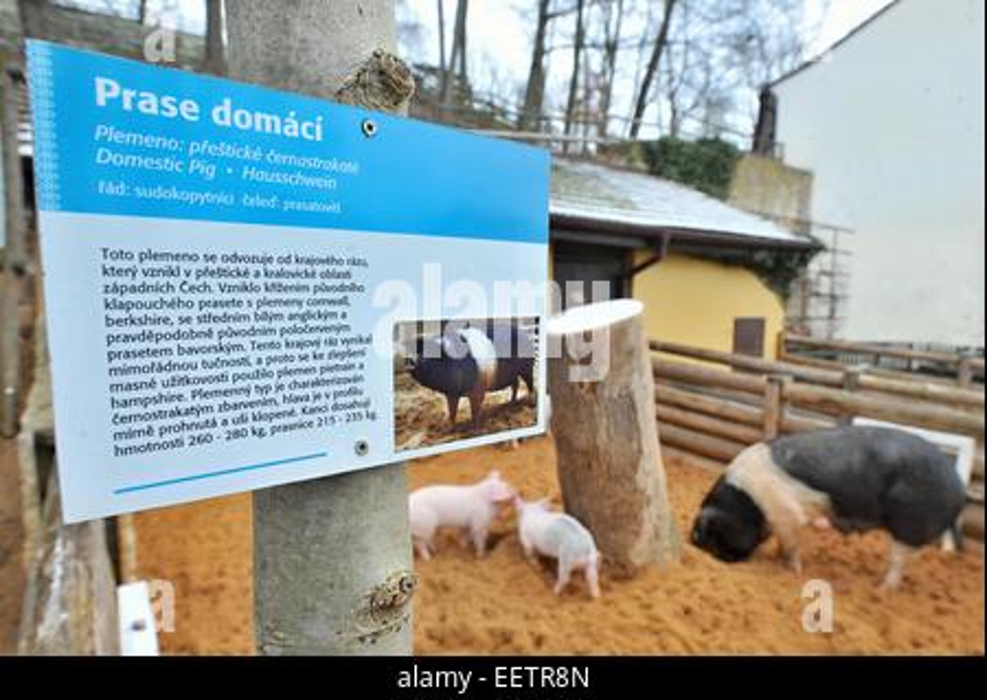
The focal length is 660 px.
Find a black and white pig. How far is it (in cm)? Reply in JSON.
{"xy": [832, 494], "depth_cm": 354.5}
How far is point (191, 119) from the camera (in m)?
1.19
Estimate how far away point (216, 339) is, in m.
1.23
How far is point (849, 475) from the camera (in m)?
3.52
